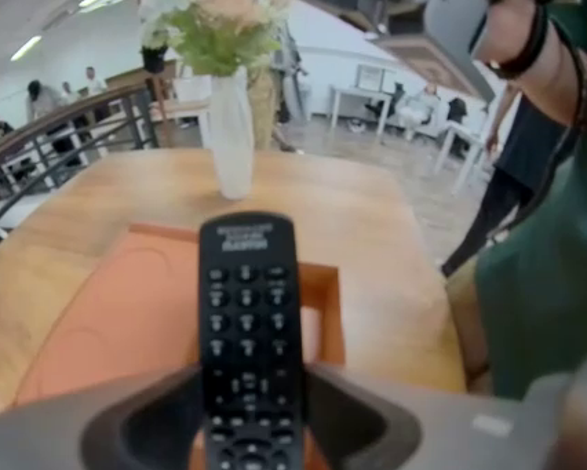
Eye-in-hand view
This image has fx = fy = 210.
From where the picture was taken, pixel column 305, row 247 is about 0.311 m away.
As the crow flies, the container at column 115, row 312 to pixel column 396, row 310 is 0.317 m.
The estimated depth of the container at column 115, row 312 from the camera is 0.138 m.
